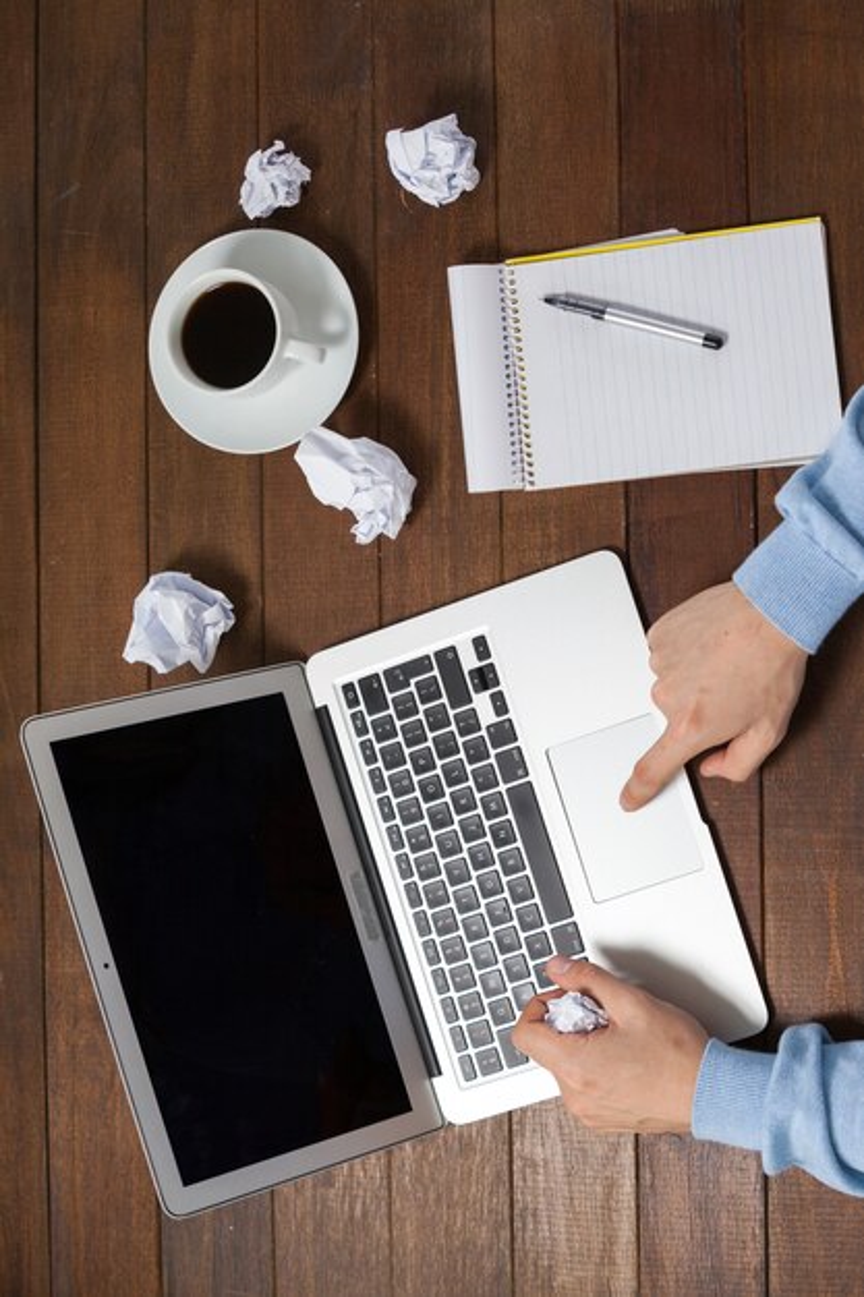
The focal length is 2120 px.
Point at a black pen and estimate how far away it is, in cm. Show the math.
Position in the image: (637, 320)
Edges: (545, 297), (724, 340)
Size in the image = √((724 - 545)² + (340 - 297)²) = 184 px
Physical size ≈ 11.7 cm
Depth = focal length · physical size / size in the image = 2120 · 11.7 / 184 = 134.8 cm
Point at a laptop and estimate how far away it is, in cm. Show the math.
Position in the image: (378, 875)
Edges: (104, 999), (657, 732)
Size in the image = √((657 - 104)² + (999 - 732)²) = 614 px
Physical size ≈ 39.3 cm
Depth = focal length · physical size / size in the image = 2120 · 39.3 / 614 = 135.7 cm
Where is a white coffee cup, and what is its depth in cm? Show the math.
Position in the image: (235, 338)
Edges: (168, 322), (324, 355)
Size in the image = √((324 - 168)² + (355 - 322)²) = 159 px
Physical size ≈ 10.1 cm
Depth = focal length · physical size / size in the image = 2120 · 10.1 / 159 = 134.7 cm
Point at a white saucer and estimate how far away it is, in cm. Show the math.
Position in the image: (299, 382)
Edges: (226, 448), (303, 239)
Size in the image = √((303 - 226)² + (448 - 239)²) = 223 px
Physical size ≈ 14.6 cm
Depth = focal length · physical size / size in the image = 2120 · 14.6 / 223 = 138.8 cm
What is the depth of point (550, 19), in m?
1.406
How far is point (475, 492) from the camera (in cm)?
139.5
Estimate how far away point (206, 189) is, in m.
1.444
